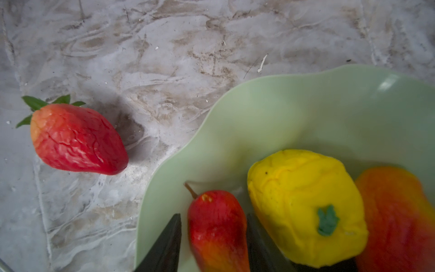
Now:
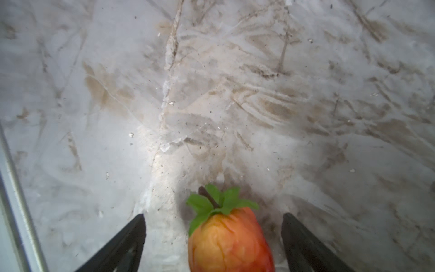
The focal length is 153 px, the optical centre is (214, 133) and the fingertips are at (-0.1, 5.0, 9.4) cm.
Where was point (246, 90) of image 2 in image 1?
[69, 43]
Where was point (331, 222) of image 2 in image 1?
[160, 88]
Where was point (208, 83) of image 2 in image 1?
[43, 55]
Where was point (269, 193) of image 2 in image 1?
[114, 97]
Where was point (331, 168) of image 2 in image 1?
[144, 55]
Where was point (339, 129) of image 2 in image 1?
[136, 28]
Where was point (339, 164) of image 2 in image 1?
[147, 49]
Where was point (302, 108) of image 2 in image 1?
[108, 31]
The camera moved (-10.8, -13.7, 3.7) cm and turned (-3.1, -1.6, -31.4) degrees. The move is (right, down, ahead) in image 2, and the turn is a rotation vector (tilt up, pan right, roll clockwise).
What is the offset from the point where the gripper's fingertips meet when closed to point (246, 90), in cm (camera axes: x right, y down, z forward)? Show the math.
Match in image 1: (69, 43)
Lens distortion: small
With the camera's turn undone = (69, 43) rotated by (3.1, 1.6, 31.4) degrees = (142, -30)
Parallax in y = -30 - 90 = -120 px
Pixels from centre = -30 - 133 = -163 px
Depth = (focal length * move down - pixels from centre * move ahead) / parallax = (153 * (-13.7) - (-163) * 3.7) / (-120) = (-2096.1 - (-603.1)) / (-120) = -1493 / (-120) = 12.4 cm
Right of the camera = (x - centre x) * depth / focal length = (246 - 214) * 12.4 / 153 = 2.6 cm
Down from the camera = (y - centre y) * depth / focal length = (90 - 133) * 12.4 / 153 = -3.5 cm
From the fingertips = (right, down, depth) - fingertips = (2.6, -3.5, 12.4) - (-0.1, 5.0, 9.4) = (2.7, -8.5, 3.0) cm
Is that point where the fingertips would close? no
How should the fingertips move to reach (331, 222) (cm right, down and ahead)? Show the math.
Match in image 1: (160, 88)
Lens distortion: small
With the camera's turn undone = (160, 88) rotated by (3.1, 1.6, 31.4) degrees = (197, 59)
Parallax in y = 59 - 222 = -163 px
Pixels from centre = 59 - 133 = -74 px
Depth = (focal length * move down - pixels from centre * move ahead) / parallax = (153 * (-13.7) - (-74) * 3.7) / (-163) = (-2096.1 - (-273.8)) / (-163) = -1822.3 / (-163) = 11.2 cm
Right of the camera: about 8.6 cm
Down from the camera: about 6.1 cm
From the fingertips = (right, down, depth) - fingertips = (8.6, 6.1, 11.2) - (-0.1, 5.0, 9.4) = (8.7, 1.1, 1.8) cm
Is that point where the fingertips would close? no
